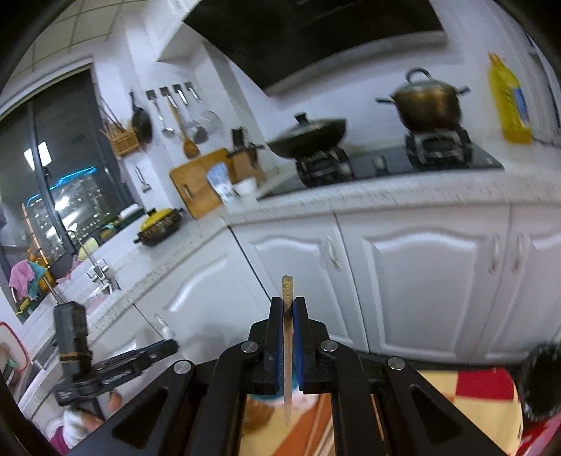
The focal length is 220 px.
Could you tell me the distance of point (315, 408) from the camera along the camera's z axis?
1.041 ft

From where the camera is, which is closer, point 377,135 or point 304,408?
point 304,408

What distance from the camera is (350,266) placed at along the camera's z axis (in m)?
0.606

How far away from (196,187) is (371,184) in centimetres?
83.5

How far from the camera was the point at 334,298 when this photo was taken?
2.396ft

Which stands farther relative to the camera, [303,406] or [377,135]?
[377,135]

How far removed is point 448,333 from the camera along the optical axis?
510 millimetres

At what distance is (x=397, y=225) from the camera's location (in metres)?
0.447

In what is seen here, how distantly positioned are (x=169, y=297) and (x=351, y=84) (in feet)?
3.707

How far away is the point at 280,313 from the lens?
0.104 m

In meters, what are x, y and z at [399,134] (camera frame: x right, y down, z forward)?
(0.513, -0.504, 0.751)

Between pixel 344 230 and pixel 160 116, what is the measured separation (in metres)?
1.040

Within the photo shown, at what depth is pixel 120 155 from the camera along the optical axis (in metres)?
0.842

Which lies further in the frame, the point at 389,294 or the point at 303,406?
the point at 389,294

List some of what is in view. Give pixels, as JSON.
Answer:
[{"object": "single wooden chopstick", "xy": [287, 291]}]

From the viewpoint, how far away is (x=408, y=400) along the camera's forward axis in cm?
4.7

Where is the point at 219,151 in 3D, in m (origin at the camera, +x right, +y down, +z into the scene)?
(-0.349, -0.539, 1.077)

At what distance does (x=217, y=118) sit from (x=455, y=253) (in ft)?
4.147
